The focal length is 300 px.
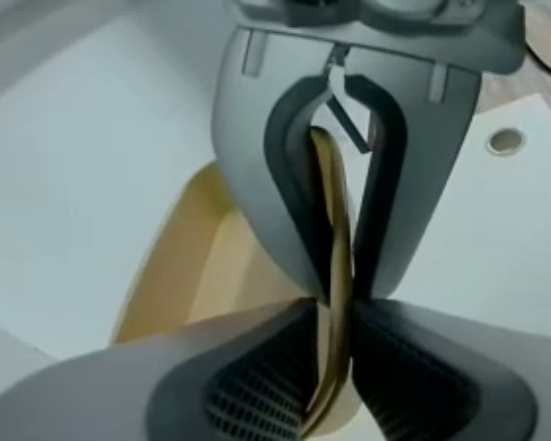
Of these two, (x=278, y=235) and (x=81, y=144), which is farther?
(x=81, y=144)

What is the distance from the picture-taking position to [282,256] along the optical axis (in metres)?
0.131

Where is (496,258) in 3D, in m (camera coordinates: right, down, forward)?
(0.266, 0.059, 0.309)

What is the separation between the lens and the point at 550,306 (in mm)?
239

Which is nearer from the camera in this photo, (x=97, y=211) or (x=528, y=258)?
(x=528, y=258)

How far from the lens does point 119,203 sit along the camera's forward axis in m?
0.640

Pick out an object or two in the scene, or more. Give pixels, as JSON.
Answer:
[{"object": "container", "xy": [193, 268]}]

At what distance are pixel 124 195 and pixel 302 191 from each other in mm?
634

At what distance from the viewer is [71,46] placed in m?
0.566

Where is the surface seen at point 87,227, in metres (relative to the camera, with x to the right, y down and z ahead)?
(-0.381, 0.026, 0.582)

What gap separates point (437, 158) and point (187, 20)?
102.8 cm

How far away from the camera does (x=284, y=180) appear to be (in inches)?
4.75

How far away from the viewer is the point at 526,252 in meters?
0.283

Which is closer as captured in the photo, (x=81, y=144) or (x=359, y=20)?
(x=359, y=20)

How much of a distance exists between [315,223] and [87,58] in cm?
75.9

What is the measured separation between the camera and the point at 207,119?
86.4cm

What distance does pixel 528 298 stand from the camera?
10.26 inches

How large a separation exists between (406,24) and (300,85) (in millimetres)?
46
